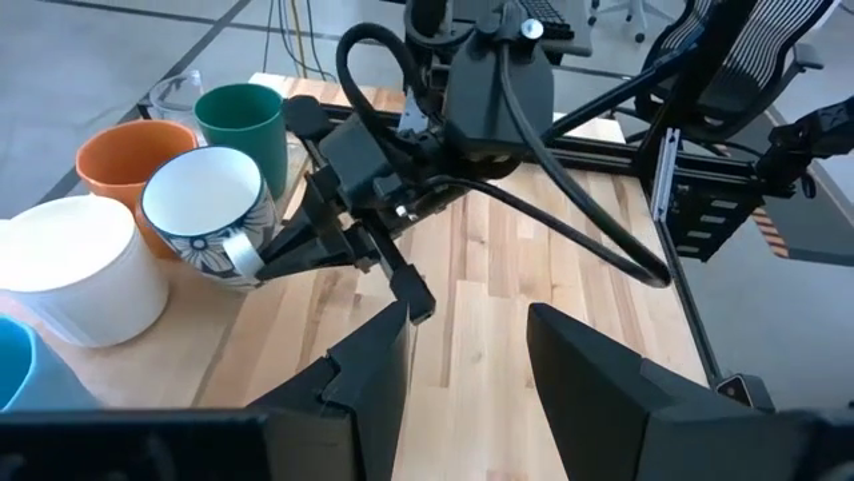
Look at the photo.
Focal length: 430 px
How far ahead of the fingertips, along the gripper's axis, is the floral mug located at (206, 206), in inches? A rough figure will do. 8 inches in the pointing direction.
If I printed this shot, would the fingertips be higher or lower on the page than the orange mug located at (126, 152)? In the shot, the fingertips appear lower than the orange mug located at (126, 152).
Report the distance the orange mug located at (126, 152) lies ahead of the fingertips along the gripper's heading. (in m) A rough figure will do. Still 0.28 metres.
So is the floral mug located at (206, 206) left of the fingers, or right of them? It's left for the floral mug located at (206, 206).
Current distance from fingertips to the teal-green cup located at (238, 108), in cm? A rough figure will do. 41 centimetres.
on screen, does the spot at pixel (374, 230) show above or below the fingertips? The spot at pixel (374, 230) appears above the fingertips in the picture.
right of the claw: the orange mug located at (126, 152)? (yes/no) No
